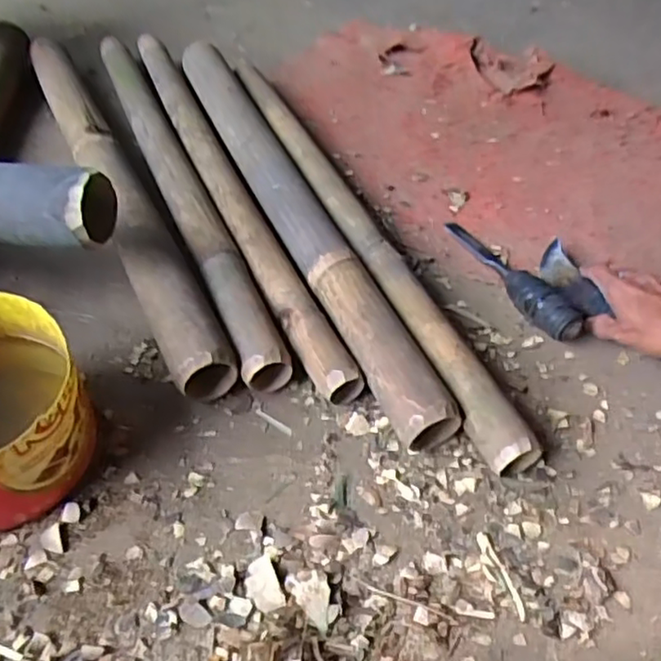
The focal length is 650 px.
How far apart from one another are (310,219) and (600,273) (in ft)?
0.911

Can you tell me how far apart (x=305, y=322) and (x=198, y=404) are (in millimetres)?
115

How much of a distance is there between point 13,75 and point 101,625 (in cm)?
72.0

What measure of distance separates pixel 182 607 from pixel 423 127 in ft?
2.116

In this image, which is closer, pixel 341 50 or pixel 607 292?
pixel 607 292

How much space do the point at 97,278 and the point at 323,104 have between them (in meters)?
0.400

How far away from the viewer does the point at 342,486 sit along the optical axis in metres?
0.513

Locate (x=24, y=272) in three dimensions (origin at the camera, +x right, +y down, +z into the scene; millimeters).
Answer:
(-301, -57, 657)

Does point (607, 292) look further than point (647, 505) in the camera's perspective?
Yes

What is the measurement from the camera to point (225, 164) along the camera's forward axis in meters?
0.732

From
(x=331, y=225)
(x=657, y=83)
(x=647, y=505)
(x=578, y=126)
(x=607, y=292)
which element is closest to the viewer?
(x=647, y=505)

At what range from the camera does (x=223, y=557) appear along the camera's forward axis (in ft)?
1.553

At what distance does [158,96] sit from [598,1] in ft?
2.405

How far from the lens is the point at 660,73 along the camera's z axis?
93.4 centimetres

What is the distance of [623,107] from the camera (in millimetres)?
835

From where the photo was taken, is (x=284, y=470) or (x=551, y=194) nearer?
(x=284, y=470)

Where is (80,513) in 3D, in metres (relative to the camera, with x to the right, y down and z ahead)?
(-0.185, 0.136, 0.491)

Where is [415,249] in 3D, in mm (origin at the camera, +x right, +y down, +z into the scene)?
(90, -86, 688)

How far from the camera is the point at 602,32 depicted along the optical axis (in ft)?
3.252

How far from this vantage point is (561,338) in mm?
586

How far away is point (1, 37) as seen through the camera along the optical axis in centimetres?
90.8

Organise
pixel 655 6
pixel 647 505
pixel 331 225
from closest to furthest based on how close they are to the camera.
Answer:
pixel 647 505
pixel 331 225
pixel 655 6

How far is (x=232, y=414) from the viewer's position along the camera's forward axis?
55.5 cm
